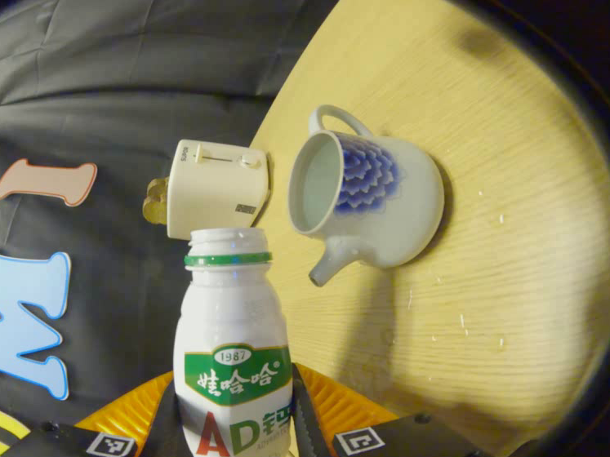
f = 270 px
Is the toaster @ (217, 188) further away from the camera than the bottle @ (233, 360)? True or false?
True.
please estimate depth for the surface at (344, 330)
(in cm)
22.5 centimetres.
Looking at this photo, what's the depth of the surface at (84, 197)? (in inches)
16.5 inches.
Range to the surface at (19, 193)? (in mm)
322 millimetres.
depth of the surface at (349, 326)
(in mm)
221 millimetres.
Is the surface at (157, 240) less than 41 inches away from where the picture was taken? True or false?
True.
